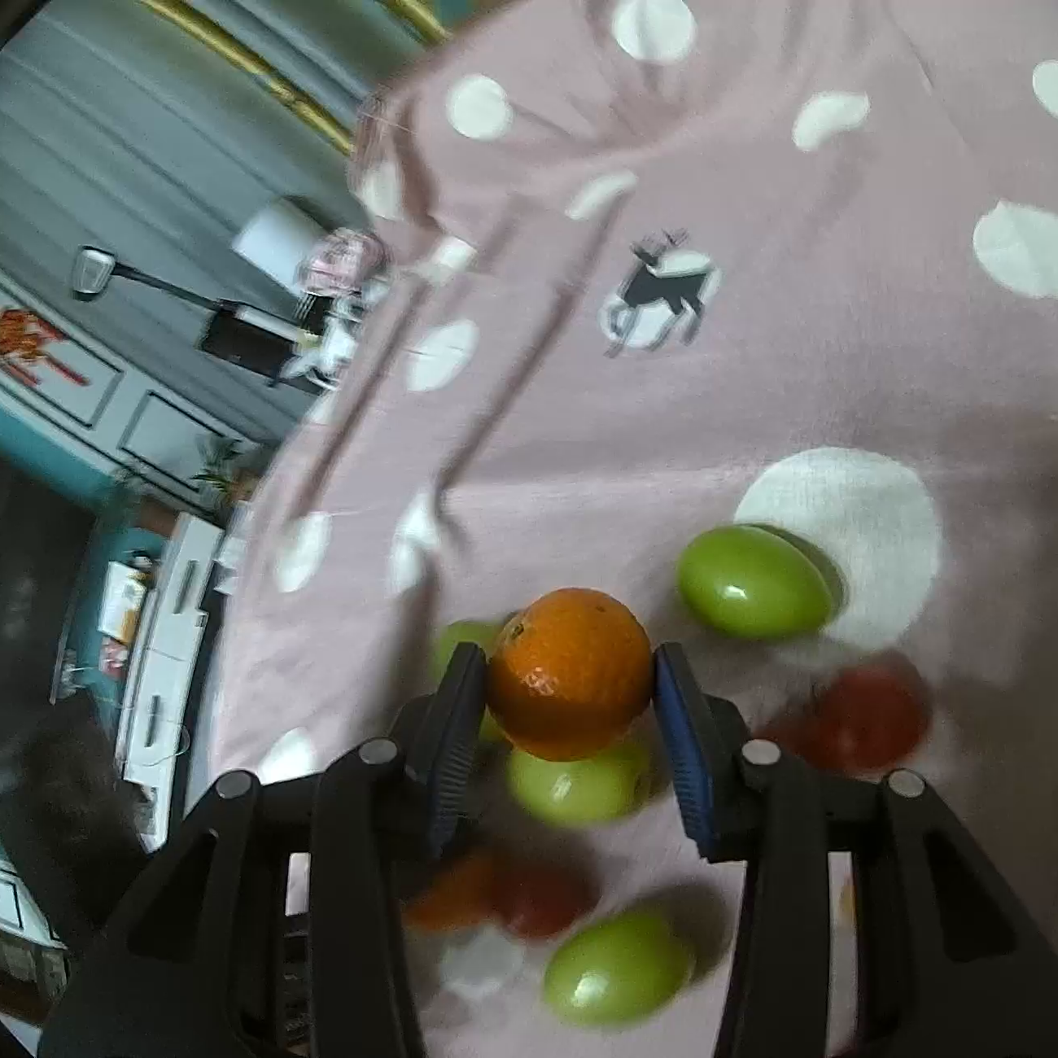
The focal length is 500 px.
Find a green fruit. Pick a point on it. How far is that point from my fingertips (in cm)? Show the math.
Where the fingertips would meet: at (577, 670), depth ≈ 12.9 cm
Green fruit: at (754, 585), depth ≈ 12.9 cm
Forward = object depth - fingertip depth = 12.9 - 12.9 = 0.0 cm
Right of the fingertips ≈ 4.8 cm
Down from the fingertips ≈ -2.2 cm
Straight-line distance = √(forward² + right² + down²) = √(0.0² + 4.8² + (-2.2)²) = 5.3 cm
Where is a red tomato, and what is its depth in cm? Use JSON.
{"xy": [540, 902], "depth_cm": 13.0}
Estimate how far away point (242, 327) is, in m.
1.018
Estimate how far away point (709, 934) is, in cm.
11.2
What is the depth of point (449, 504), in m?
0.229
